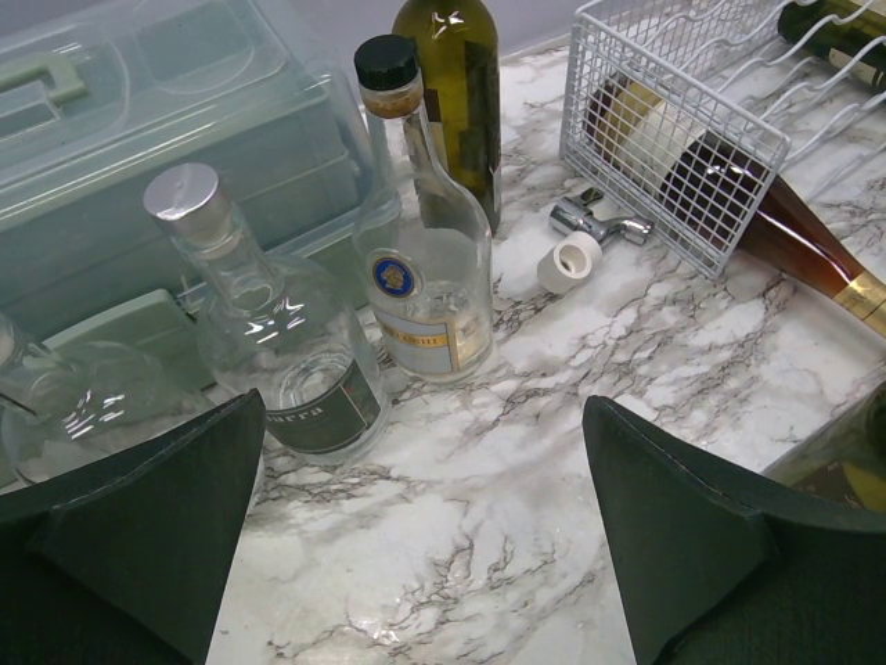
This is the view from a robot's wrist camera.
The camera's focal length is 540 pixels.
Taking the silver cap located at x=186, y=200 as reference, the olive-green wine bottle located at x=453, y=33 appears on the right side in the photo.
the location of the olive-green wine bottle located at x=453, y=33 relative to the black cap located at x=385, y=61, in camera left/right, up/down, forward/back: 3.1 cm to the right, 7.3 cm up and 10.7 cm forward
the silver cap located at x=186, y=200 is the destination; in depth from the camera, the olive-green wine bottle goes closer
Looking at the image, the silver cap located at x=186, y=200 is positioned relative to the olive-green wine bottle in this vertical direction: down.
